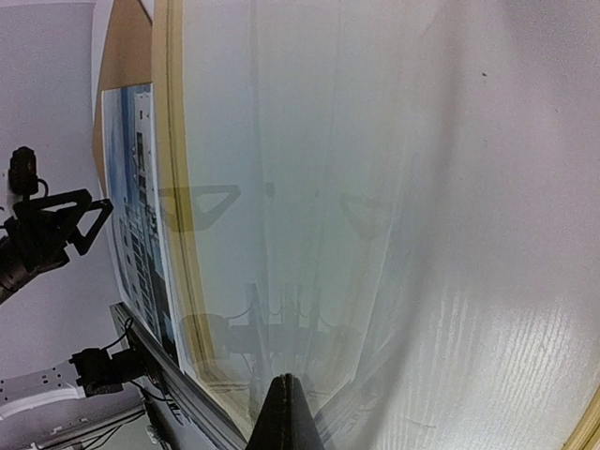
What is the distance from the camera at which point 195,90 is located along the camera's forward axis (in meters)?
0.227

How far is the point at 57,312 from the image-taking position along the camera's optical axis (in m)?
0.589

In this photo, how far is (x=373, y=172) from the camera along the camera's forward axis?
13.4 cm

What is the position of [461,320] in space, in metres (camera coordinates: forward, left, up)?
(0.116, -0.069, -0.039)

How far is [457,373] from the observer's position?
0.121 m

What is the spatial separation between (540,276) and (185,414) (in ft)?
1.791

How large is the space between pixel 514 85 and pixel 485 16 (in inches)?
1.08

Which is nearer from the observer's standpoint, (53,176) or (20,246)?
(20,246)

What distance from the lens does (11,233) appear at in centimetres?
23.5

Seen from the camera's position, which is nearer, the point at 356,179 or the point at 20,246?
the point at 356,179

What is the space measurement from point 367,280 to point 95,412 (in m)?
0.904

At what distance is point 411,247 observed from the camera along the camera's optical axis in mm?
129

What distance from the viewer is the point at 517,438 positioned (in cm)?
9.9

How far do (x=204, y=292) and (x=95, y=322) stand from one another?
0.568 meters

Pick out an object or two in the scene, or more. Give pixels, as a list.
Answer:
- clear sheet (309, 187)

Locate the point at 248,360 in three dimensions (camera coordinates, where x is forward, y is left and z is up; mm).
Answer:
(257, 38, -115)

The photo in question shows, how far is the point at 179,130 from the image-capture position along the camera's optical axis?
0.252 metres

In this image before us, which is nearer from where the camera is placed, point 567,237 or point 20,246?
point 567,237
